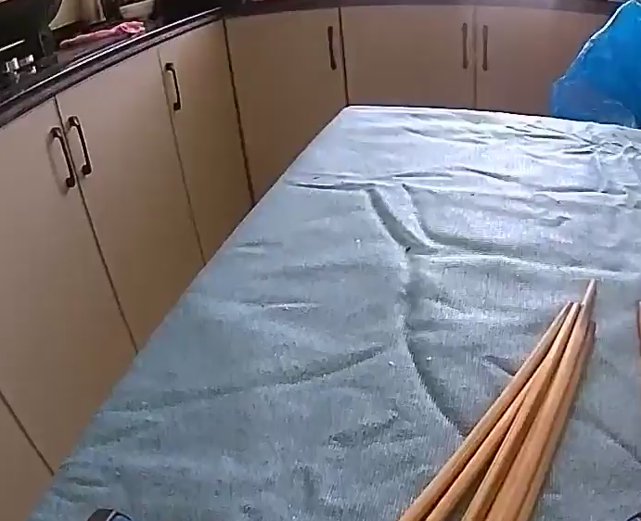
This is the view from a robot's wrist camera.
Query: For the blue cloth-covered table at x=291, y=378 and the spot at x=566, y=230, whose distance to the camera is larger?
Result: The spot at x=566, y=230.
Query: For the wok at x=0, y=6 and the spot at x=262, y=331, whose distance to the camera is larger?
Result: The wok at x=0, y=6.
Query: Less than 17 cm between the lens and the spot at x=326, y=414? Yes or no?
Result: No.
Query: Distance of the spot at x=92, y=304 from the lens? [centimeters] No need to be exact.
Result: 117 cm.
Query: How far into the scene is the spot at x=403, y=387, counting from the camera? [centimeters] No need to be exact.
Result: 28 cm.
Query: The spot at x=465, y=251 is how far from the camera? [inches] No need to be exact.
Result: 15 in.
